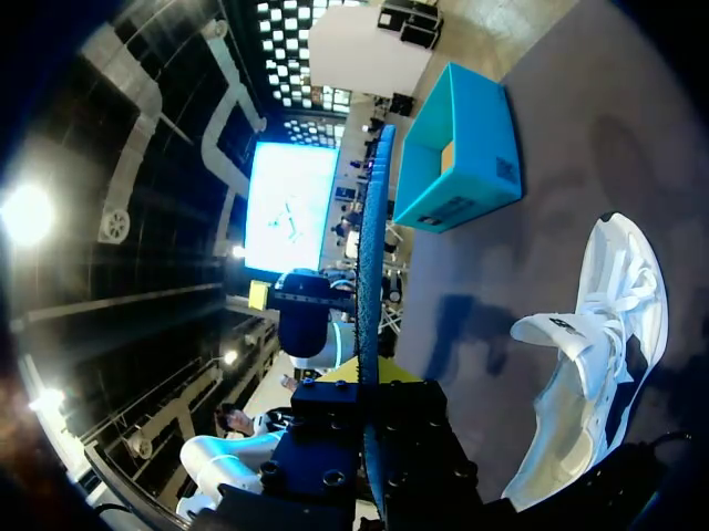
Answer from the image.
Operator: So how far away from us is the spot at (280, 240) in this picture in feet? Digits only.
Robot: 5.6
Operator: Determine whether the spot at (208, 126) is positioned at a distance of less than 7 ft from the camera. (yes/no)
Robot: No.
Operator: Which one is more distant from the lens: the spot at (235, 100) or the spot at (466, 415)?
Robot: spot at (235, 100)
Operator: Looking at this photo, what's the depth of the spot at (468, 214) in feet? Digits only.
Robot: 1.5
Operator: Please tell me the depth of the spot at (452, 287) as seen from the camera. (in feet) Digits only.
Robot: 1.8
